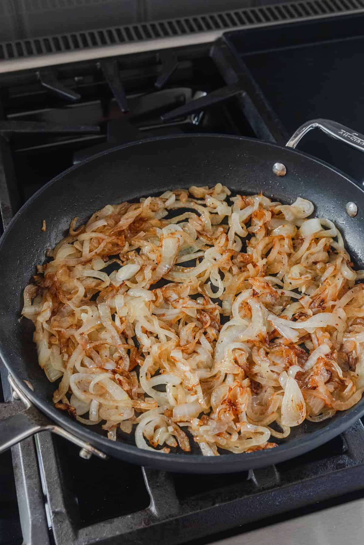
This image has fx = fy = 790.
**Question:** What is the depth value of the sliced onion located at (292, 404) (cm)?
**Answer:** Its depth is about 60.7 centimetres.

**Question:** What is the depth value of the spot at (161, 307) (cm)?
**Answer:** Its depth is about 68.6 centimetres.

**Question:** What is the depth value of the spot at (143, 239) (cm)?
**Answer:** Its depth is about 74.1 centimetres.

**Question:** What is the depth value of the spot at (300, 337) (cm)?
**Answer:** Its depth is about 66.3 centimetres.

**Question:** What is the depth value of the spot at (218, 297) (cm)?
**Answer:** Its depth is about 70.6 centimetres.

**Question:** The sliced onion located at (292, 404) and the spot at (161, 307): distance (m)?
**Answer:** They're about 0.149 metres apart.

